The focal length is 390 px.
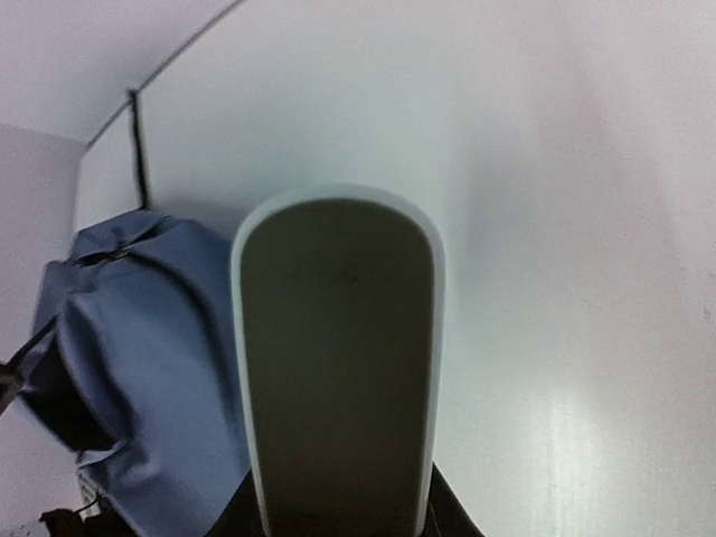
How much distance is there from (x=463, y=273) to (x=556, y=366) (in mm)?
82

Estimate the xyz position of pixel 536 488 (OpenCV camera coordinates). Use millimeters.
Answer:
(119, 140, 199)

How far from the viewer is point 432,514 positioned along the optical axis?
0.06 meters

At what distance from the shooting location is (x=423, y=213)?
25.5 centimetres

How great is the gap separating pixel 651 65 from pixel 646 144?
57 mm

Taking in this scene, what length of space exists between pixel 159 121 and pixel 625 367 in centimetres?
59.3

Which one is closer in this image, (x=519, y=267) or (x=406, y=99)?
(x=519, y=267)

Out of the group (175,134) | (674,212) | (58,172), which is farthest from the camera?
(58,172)

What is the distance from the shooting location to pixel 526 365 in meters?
0.21

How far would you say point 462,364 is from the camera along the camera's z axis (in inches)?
9.23

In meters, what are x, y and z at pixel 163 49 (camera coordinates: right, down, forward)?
(-0.307, -0.362, 0.515)

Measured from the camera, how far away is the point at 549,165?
20.8cm

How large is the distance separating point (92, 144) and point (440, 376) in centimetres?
86.3

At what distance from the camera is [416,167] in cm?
25.9

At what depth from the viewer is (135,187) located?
50.4 cm

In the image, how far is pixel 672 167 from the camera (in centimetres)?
16.4

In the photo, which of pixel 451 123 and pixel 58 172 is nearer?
pixel 451 123

